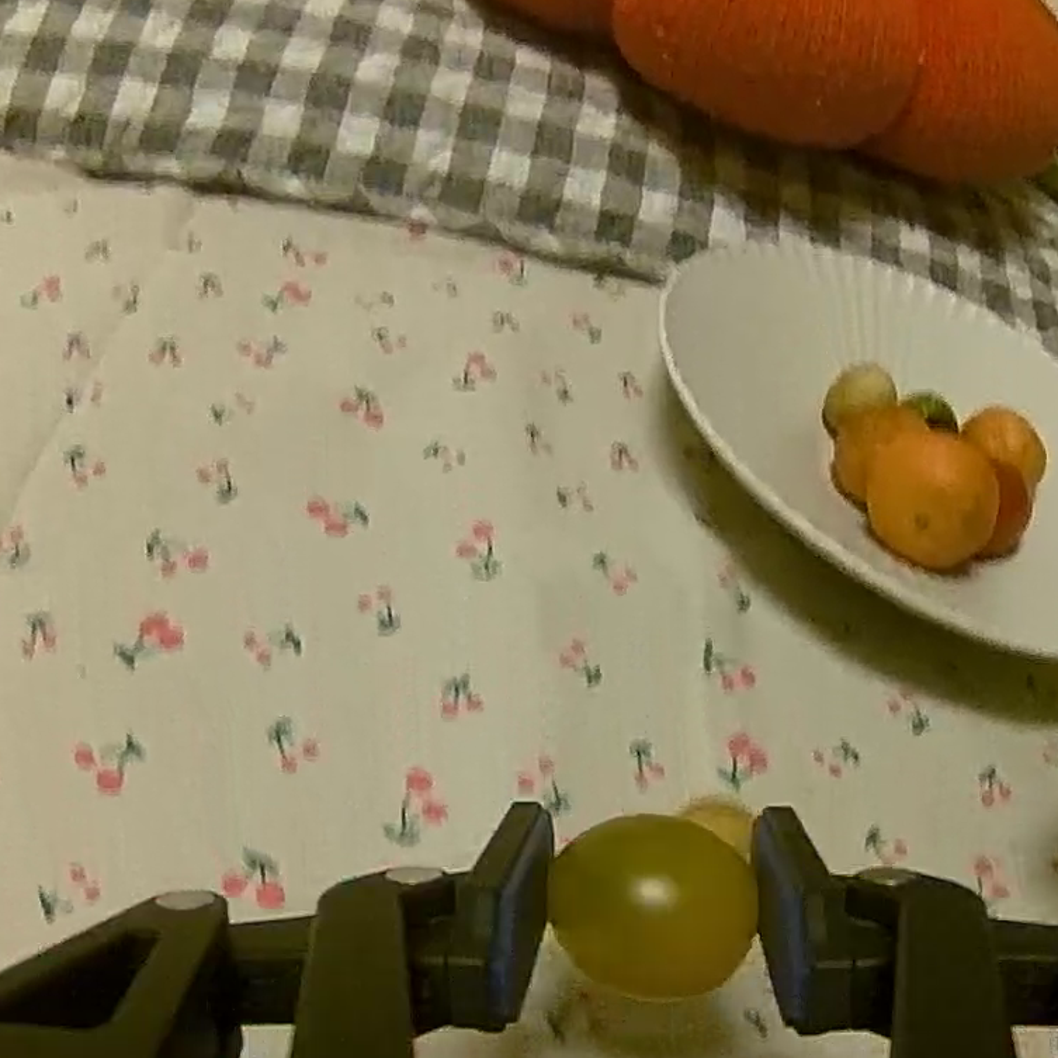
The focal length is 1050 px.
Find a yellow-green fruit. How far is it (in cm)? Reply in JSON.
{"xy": [655, 911], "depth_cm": 14.4}
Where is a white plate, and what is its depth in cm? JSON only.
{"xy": [756, 326], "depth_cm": 37.8}
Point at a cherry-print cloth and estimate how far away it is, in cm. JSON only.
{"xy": [23, 548], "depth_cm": 23.4}
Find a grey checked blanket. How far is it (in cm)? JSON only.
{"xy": [249, 23], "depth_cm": 35.8}
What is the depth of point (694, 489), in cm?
33.8
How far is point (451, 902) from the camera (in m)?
0.112
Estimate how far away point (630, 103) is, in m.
0.418
